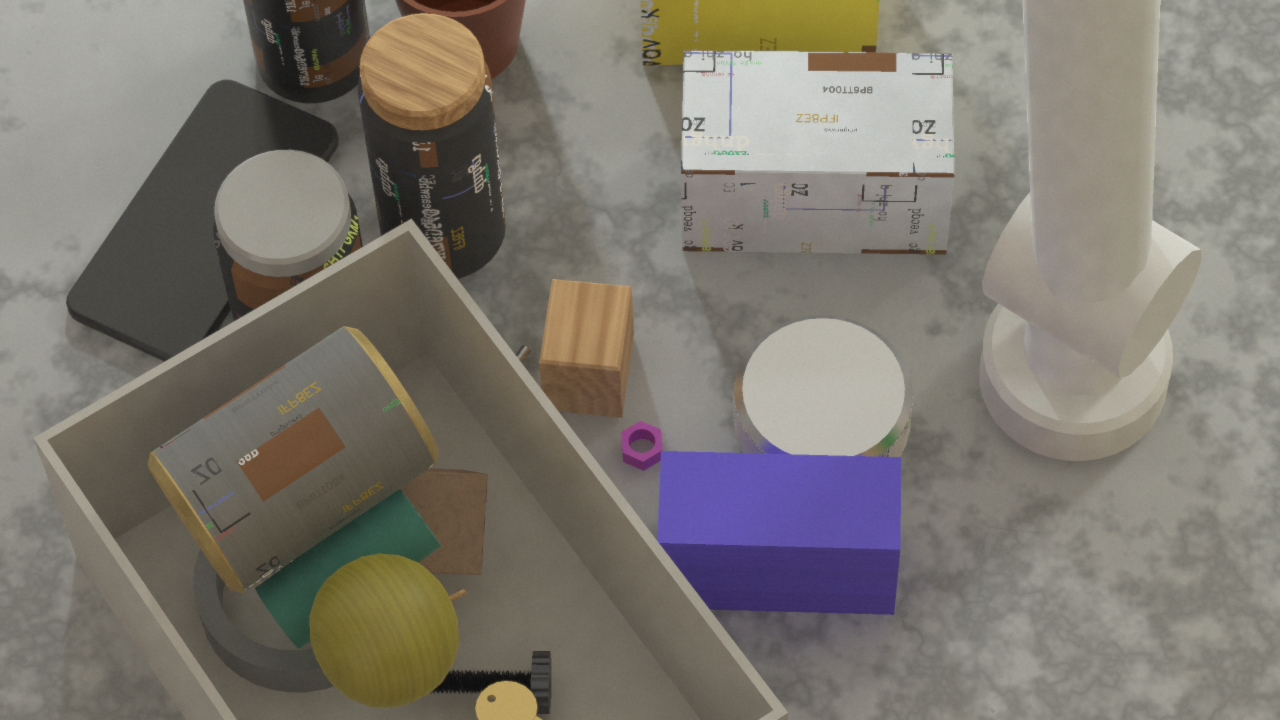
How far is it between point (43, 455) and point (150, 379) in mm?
58

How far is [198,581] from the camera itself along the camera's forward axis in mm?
1668

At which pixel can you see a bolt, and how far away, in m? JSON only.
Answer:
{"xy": [486, 678], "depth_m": 1.647}

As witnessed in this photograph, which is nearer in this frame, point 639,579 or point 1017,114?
point 639,579

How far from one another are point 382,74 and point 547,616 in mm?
264

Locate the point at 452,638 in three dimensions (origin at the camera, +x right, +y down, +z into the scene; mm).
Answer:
(-81, 121, 1555)

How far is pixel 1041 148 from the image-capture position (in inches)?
58.59

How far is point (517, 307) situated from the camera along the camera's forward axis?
1767mm

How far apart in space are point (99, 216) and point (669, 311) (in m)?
0.291

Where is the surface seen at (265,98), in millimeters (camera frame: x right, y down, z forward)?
(-190, -133, 1820)

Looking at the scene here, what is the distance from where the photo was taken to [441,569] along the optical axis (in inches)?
64.72

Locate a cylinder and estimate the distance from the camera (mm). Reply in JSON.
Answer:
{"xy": [339, 549], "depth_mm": 1594}

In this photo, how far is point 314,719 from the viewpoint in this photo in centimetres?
165.9

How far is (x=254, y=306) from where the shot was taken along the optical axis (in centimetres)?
167.9

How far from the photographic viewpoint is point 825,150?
1.718 metres

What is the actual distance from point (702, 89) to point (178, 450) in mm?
336

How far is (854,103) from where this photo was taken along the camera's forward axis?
173.1cm

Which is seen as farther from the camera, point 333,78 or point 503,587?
point 333,78

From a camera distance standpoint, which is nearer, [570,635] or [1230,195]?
[570,635]
